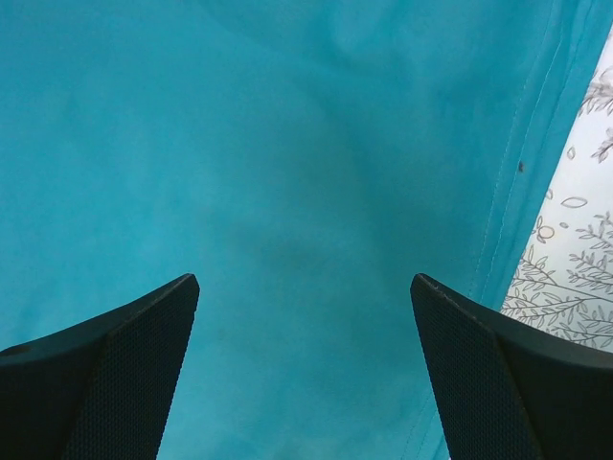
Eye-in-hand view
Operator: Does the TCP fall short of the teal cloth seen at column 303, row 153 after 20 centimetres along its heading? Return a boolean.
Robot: false
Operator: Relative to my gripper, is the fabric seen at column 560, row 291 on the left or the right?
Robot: right
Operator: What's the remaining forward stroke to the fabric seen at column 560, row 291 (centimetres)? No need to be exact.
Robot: 2 centimetres
